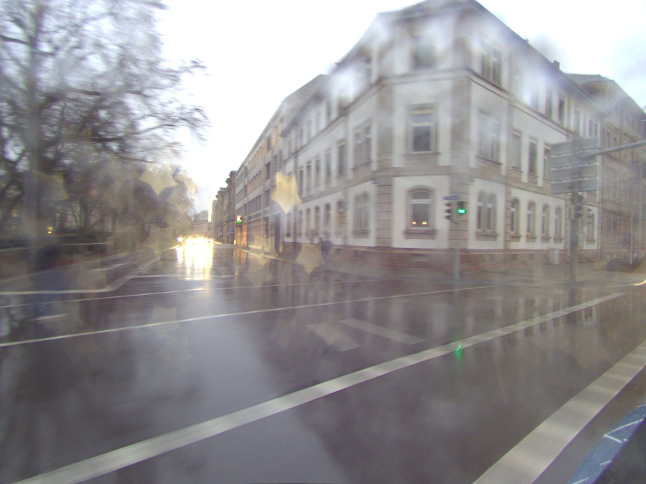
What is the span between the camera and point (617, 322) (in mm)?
8090

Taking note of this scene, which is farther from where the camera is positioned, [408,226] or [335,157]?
[335,157]

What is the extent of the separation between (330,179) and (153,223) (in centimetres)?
2893

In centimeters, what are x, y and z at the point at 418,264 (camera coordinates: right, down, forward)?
(459, 107, 1974)

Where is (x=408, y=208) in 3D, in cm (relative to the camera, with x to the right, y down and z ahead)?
(416, -157, 1991)

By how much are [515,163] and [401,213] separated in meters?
8.27

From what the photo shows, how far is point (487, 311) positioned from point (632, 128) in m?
32.9

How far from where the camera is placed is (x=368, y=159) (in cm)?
2169

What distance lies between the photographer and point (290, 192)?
39.7 m

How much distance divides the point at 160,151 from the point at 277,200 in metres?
19.0

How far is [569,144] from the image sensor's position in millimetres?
18097

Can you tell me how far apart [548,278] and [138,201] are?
1952 inches

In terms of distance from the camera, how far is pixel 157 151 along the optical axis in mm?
28397

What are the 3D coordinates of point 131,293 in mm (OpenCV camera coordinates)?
(-4888, 1258, 9923)

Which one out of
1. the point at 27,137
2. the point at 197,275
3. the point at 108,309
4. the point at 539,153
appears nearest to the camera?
the point at 108,309

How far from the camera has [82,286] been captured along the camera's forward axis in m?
11.1

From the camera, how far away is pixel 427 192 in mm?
19832

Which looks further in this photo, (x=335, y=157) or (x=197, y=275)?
(x=335, y=157)

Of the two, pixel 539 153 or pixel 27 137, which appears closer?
pixel 27 137

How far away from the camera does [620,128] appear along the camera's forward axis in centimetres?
3859

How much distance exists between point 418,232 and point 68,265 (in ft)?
52.6

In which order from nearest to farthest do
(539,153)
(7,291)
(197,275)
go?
1. (7,291)
2. (197,275)
3. (539,153)

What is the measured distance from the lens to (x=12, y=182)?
20.7m
